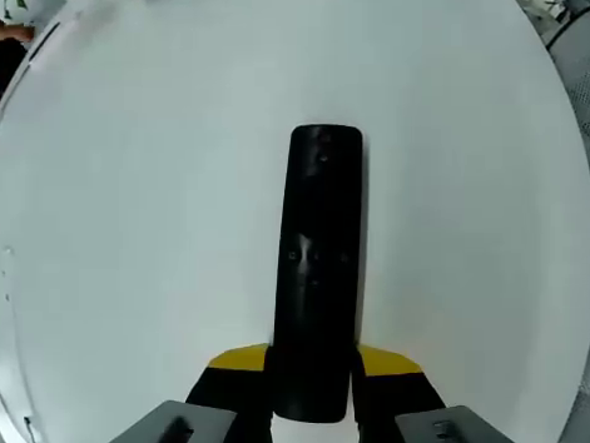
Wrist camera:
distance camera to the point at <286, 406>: 10 cm
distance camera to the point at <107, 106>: 17 cm
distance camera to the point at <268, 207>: 14 cm
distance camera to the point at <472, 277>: 12 cm
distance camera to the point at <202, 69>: 16 cm
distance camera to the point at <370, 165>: 13 cm
